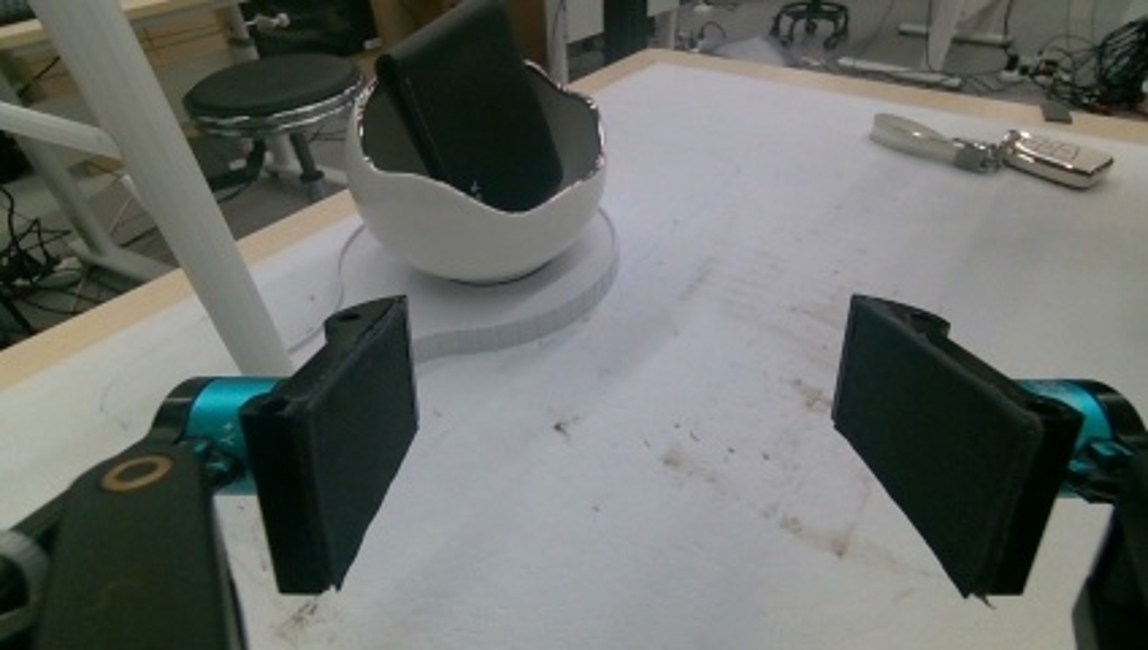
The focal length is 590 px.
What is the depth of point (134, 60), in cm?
17.4
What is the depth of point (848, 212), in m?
0.394
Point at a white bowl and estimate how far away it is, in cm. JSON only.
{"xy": [467, 242], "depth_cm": 27.6}
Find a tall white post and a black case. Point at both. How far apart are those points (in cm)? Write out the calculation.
Tall white post: pixel (90, 31), depth ≈ 16.4 cm
Black case: pixel (453, 74), depth ≈ 27.4 cm
Gap across the image ≈ 8.7 cm
Depth gap = 27.4 − 16.4 = 11.0 cm
Distance = √(gap across the image² + depth gap²) = √(8.7² + 11.0²) = 14.0 cm
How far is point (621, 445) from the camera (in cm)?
25.2
